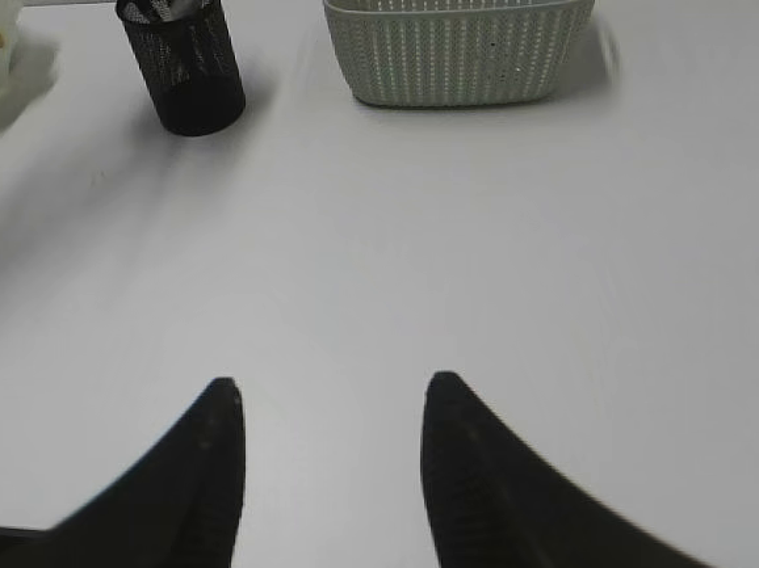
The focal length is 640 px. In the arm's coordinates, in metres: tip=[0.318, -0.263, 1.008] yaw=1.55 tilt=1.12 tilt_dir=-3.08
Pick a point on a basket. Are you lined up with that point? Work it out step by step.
Basket: at (457, 53)
Going straight down, the gripper lands: below the image
Offset right in the image ≈ 0.072 m
Offset up in the image ≈ 0.361 m
Image right, in the arm's axes = (cos(yaw), sin(yaw)) = (cos(1.55), sin(1.55)) = (0.021, 1.000)
Image up, in the arm's axes = (-sin(yaw), cos(yaw)) = (-1.000, 0.021)
Move = offset right × image right + offset up × image up = 0.072 × (0.021, 1.000) + 0.361 × (-1.000, 0.021) = (-0.359, 0.080) m
Target = tip + move = (0.318, -0.263) + (-0.359, 0.080) = (-0.041, -0.183) m
Length of the move = √((-0.359)² + 0.080²) = 0.368 m
Lined up (within 0.02 m)? 0.368 ≥ 0.02, so no
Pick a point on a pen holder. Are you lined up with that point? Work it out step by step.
Pen holder: at (187, 66)
Going straight down, the gripper lands: below the image
Offset right in the image ≈ -0.126 m
Offset up in the image ≈ 0.377 m
Image right, in the arm's axes = (cos(yaw), sin(yaw)) = (cos(1.55), sin(1.55)) = (0.021, 1.000)
Image up, in the arm's axes = (-sin(yaw), cos(yaw)) = (-1.000, 0.021)
Move = offset right × image right + offset up × image up = -0.126 × (0.021, 1.000) + 0.377 × (-1.000, 0.021) = (-0.380, -0.118) m
Target = tip + move = (0.318, -0.263) + (-0.380, -0.118) = (-0.062, -0.381) m
Length of the move = √((-0.380)² + (-0.118)²) = 0.398 m
Lined up (within 0.02 m)? 0.398 ≥ 0.02, so no
